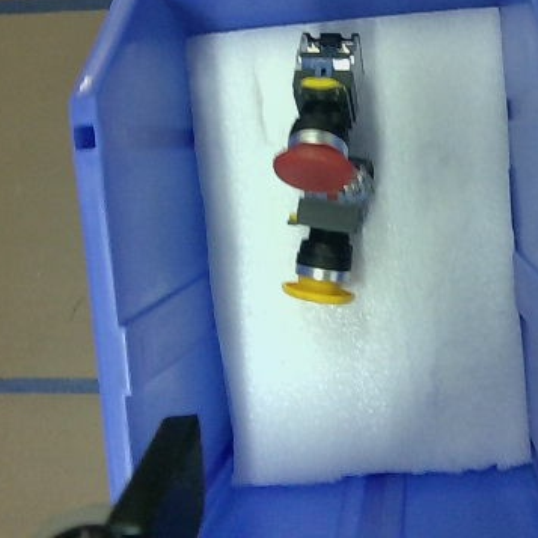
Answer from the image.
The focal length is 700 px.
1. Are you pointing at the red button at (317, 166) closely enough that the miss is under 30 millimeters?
No
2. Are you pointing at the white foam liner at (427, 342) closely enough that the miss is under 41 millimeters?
No
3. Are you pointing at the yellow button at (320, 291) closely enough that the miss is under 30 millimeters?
No
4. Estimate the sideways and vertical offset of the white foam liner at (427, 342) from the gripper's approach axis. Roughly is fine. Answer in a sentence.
The sideways and vertical offset from the gripper's axis to the white foam liner at (427, 342) is 30 millimeters to the right and 75 millimeters down.
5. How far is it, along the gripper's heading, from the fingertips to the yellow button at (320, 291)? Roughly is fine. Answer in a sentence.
Looking down the gripper's axis, the fingertips are behind the yellow button at (320, 291) by 244 millimeters.
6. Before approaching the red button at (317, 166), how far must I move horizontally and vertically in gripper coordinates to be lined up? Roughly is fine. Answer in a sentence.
To center the red button at (317, 166) on the tool axis, the gripper moves 35 millimeters to the left and 39 millimeters up.
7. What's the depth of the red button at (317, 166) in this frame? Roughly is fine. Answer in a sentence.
The estimated depth of the red button at (317, 166) from the camera is 385 millimeters.
